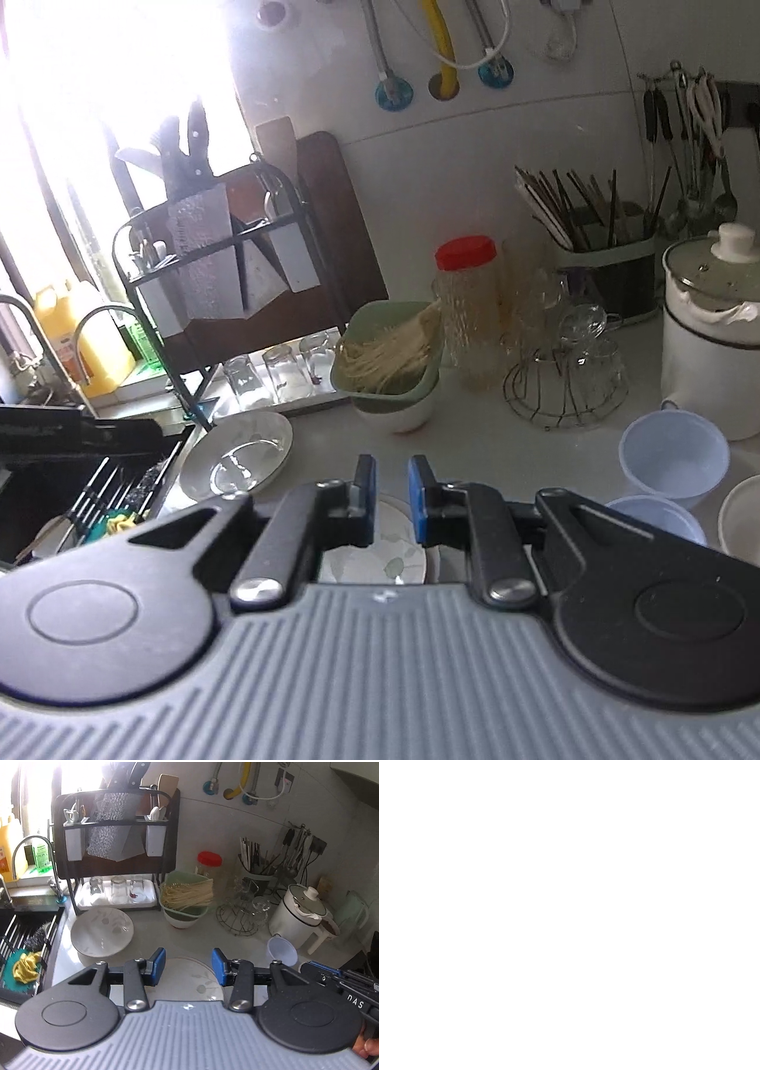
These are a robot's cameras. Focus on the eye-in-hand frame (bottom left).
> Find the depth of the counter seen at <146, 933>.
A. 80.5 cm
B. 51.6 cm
B
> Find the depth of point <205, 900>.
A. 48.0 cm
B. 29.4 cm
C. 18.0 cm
A
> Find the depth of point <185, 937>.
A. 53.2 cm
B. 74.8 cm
A
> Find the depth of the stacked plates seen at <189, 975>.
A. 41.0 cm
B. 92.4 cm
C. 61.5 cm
A
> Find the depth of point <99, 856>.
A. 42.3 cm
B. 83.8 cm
A
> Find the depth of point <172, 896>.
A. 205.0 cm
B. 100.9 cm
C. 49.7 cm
C
